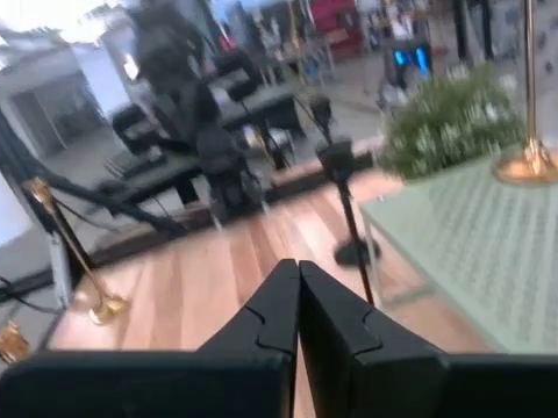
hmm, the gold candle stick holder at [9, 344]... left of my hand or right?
Left.
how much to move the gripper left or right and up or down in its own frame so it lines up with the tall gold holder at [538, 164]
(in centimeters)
Right: 23.6 centimeters / down: 2.3 centimeters.
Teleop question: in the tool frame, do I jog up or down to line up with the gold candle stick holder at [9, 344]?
Down.
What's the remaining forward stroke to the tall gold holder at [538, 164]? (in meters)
0.233 meters.
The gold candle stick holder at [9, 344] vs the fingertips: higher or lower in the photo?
Lower.
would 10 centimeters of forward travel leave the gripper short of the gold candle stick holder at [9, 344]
Yes.
